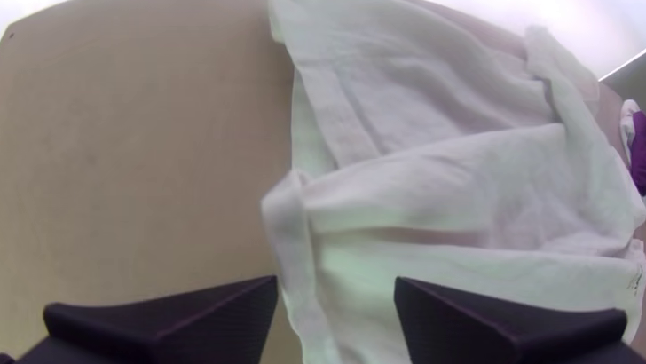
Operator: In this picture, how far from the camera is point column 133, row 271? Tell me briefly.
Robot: It's about 15.2 cm away.
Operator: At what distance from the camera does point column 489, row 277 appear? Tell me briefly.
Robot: Point column 489, row 277 sits about 15.8 cm away.
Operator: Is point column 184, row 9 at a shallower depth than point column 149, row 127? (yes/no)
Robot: No.
